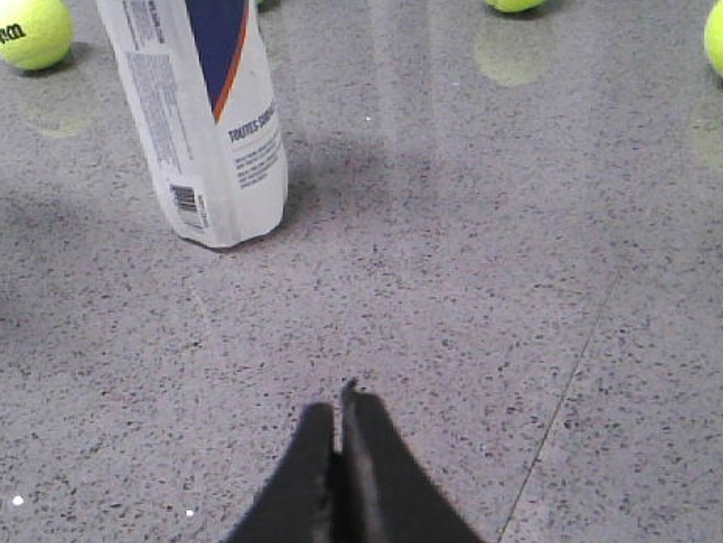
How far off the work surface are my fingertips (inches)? The fingertips are 6.2 inches off the work surface.
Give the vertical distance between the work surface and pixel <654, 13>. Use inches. Relative to the work surface, the height of pixel <654, 13> is 0.0 inches.
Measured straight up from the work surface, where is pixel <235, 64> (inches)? Pixel <235, 64> is 4.2 inches above the work surface.
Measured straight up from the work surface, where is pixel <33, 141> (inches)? Measured up from the work surface, pixel <33, 141> is at 0.0 inches.
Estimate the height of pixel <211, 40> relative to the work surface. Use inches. Pixel <211, 40> is 4.7 inches above the work surface.
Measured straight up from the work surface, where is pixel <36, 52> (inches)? Measured up from the work surface, pixel <36, 52> is at 0.9 inches.
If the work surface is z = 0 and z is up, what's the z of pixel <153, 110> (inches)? Relative to the work surface, the height of pixel <153, 110> is 3.5 inches.
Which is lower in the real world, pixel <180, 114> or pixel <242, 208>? The one that's lower is pixel <242, 208>.
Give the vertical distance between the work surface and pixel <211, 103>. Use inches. Measured up from the work surface, pixel <211, 103> is at 3.6 inches.
